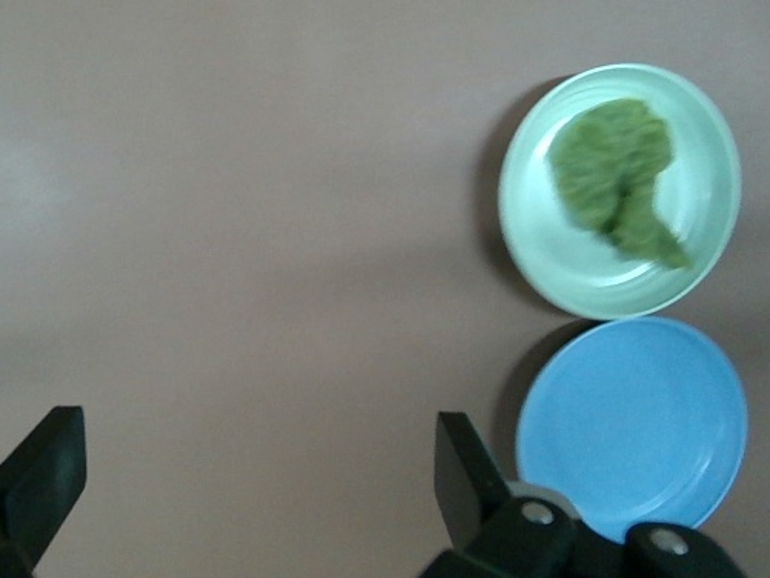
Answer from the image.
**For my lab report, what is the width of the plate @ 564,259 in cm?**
around 18.8 centimeters

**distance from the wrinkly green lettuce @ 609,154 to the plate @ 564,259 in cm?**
around 8.9 centimeters

